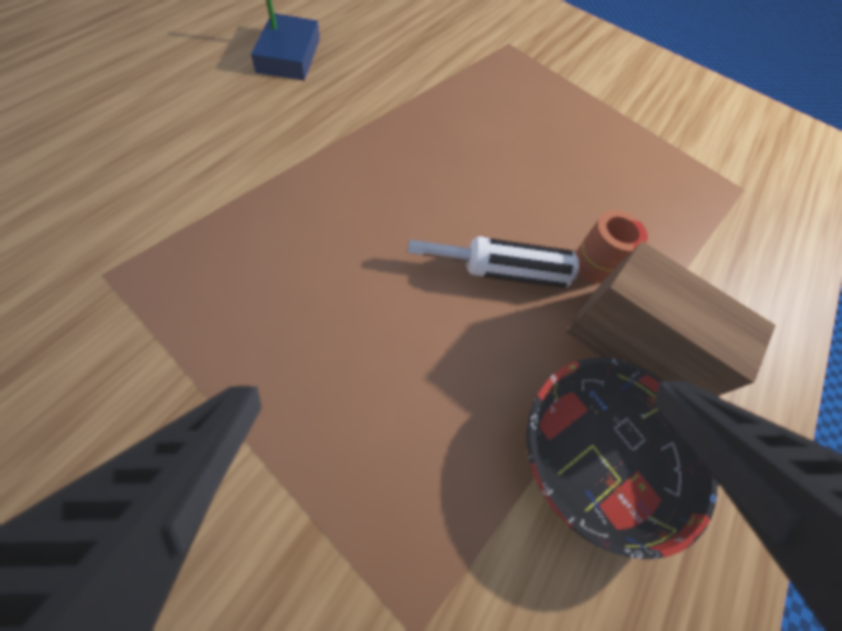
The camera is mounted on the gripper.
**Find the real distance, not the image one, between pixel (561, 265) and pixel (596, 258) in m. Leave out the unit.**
0.03

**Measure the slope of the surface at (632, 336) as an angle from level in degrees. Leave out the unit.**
90

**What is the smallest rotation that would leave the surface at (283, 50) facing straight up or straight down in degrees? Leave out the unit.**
1

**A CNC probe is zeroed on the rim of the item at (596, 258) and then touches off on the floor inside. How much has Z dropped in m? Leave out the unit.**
0.03

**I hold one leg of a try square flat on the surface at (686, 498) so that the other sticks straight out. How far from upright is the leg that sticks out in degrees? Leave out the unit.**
66

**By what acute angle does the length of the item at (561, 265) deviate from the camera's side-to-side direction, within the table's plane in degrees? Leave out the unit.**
5

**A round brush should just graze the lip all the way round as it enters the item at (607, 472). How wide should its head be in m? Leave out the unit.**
0.09

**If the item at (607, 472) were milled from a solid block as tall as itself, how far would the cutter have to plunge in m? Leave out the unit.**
0.02

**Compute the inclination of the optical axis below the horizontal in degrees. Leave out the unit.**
62

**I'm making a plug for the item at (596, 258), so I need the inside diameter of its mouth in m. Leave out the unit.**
0.02

